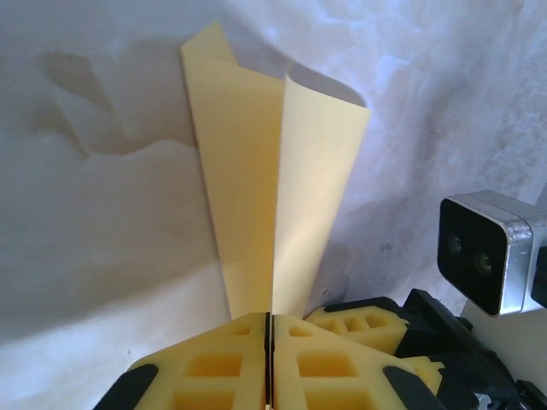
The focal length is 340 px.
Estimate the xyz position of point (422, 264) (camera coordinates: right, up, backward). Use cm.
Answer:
(11.8, -4.3, -25.6)

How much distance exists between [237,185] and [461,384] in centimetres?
11.0

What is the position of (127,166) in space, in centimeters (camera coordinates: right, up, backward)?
(-3.4, 1.0, -8.0)

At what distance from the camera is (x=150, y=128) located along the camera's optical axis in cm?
8.0

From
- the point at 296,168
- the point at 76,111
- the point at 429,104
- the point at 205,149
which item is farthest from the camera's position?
the point at 429,104

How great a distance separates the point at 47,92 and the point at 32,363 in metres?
0.067

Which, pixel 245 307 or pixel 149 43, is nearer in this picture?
pixel 149 43

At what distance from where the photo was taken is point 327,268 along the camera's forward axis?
16.3 centimetres

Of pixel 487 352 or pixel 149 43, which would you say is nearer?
pixel 149 43

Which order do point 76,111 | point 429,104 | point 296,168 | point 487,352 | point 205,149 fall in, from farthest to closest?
1. point 429,104
2. point 487,352
3. point 296,168
4. point 205,149
5. point 76,111

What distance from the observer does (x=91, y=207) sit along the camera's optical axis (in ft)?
0.258

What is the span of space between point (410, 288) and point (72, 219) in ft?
0.812

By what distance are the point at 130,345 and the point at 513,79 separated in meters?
0.278

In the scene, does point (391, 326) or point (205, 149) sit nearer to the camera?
point (205, 149)

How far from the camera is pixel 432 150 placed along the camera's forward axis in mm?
188

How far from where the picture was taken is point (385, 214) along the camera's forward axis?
0.590ft

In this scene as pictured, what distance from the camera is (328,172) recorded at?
0.128 meters

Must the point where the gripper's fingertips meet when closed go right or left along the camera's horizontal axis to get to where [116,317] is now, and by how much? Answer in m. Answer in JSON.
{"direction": "left", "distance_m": 0.044}

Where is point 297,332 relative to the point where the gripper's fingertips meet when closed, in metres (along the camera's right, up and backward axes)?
(0.006, 0.004, 0.014)

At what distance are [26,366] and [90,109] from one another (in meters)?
0.066

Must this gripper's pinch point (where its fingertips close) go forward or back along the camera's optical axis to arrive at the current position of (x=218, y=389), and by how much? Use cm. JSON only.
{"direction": "back", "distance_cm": 3.5}

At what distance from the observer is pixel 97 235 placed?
0.082m

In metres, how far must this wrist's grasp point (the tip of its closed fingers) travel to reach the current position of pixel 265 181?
0.045

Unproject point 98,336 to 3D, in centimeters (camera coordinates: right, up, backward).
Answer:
(-4.8, -3.6, -9.4)

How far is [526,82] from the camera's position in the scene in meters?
0.250

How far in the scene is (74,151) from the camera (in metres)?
0.072
